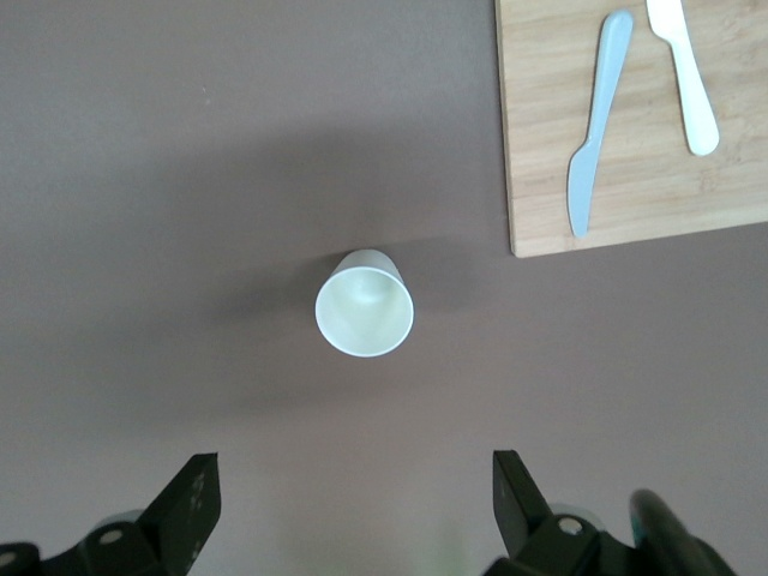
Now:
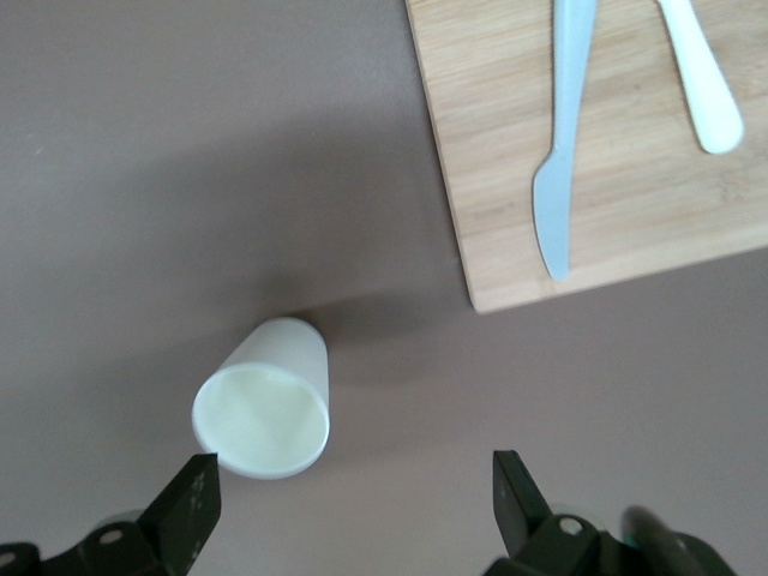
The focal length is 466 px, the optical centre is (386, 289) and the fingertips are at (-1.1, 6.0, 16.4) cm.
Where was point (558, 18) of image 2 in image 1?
[602, 48]
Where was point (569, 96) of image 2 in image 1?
[602, 103]
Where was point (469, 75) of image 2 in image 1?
[535, 81]
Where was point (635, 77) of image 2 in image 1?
[649, 95]
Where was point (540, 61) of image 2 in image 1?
[586, 77]
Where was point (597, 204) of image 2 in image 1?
[612, 183]
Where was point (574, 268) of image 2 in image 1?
[591, 230]
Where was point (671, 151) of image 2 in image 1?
[668, 150]
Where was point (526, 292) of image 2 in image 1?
[554, 244]
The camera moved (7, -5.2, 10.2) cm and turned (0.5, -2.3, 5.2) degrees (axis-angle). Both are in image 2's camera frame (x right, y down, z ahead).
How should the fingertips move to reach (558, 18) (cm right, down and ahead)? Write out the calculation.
Match in image 1: (602, 48)
Lens distortion: small
Without the rotation = (602, 48) rotated by (-0.5, 2.3, -5.2) degrees = (601, 29)
Parallax in x = 601 − 558 = 43 px
Pixels from centre = 601 − 386 = 215 px
Depth = (focal length × move right − pixels from centre × move ahead) / parallax = (466 × 7 − 215 × 10.2) / 43 = (3262 − 2193) / 43 = 1069 / 43 = 24.9 cm
Right of the camera ≈ 9.3 cm
Down from the camera ≈ -14.7 cm
From the fingertips = (right, down, depth) − fingertips = (9.3, -14.7, 24.9) − (-1.1, 6.0, 16.4) = (10.4, -20.7, 8.5) cm
Is that point where the fingertips would close? no
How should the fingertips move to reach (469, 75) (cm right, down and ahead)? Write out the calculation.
Match in image 1: (535, 81)
Lens distortion: small
Without the rotation = (535, 81) rotated by (-0.5, 2.3, -5.2) degrees = (536, 70)
Parallax in x = 536 − 469 = 67 px
Pixels from centre = 536 − 386 = 150 px
Depth = (focal length × move right − pixels from centre × move ahead) / parallax = (466 × 7 − 150 × 10.2) / 67 = (3262 − 1530) / 67 = 1732 / 67 = 25.9 cm
Right of the camera ≈ 4.6 cm
Down from the camera ≈ -12.0 cm
From the fingertips = (right, down, depth) − fingertips = (4.6, -12.0, 25.9) − (-1.1, 6.0, 16.4) = (5.7, -18.0, 9.5) cm
Is that point where the fingertips would close? no
